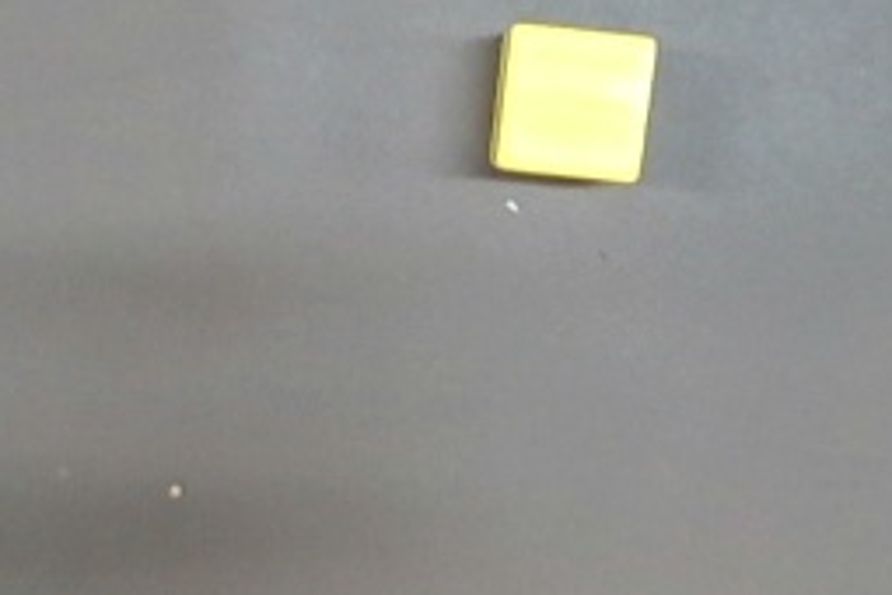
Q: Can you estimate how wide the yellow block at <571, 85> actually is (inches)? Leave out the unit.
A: 2.0
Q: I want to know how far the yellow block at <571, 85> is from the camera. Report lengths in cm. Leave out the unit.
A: 46.2
